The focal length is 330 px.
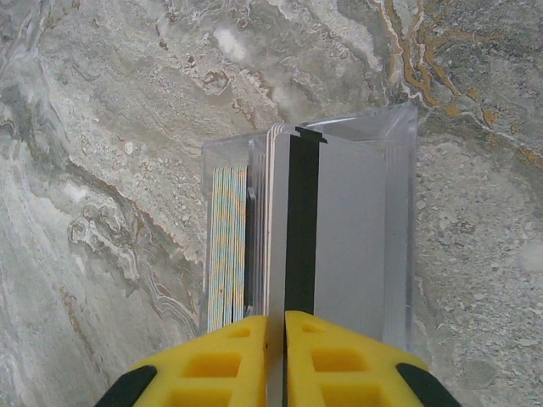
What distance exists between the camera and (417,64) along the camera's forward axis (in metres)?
0.156

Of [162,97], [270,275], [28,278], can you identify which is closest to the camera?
[270,275]

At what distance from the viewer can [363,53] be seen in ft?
0.556

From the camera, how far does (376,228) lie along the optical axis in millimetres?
120

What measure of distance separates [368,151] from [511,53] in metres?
0.083

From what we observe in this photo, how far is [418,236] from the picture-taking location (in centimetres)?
15.4

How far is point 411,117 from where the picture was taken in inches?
6.18

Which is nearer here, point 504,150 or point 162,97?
point 504,150

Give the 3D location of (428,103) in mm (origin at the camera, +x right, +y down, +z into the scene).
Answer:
(72, -47, 154)

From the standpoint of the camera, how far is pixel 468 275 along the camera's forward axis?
143mm

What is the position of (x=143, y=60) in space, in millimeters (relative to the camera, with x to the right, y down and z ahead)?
(-100, -112, 256)

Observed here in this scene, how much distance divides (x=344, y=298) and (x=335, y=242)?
0.019 m

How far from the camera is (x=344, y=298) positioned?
0.109m

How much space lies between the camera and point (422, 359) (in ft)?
0.495

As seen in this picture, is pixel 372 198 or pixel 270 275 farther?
pixel 372 198

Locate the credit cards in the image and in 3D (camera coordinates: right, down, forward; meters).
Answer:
(348, 238), at (0.025, 0.012, 0.110)

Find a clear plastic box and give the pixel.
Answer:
[406, 162]

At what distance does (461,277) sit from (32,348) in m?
0.385

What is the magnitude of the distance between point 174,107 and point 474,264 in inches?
8.17
